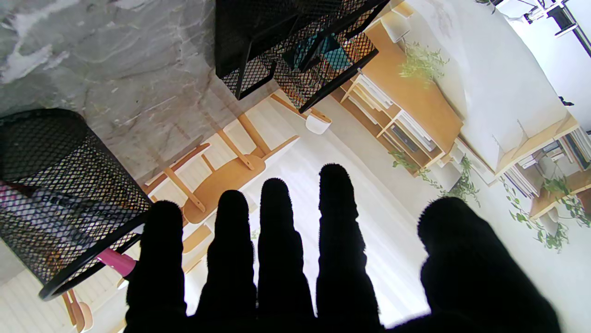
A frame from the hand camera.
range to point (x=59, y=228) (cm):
15.9
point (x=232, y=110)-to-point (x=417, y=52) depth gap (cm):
20.8
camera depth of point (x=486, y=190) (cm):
58.1
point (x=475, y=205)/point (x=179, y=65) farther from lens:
point (x=475, y=205)
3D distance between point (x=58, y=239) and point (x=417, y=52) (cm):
78.8
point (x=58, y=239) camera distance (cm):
15.6
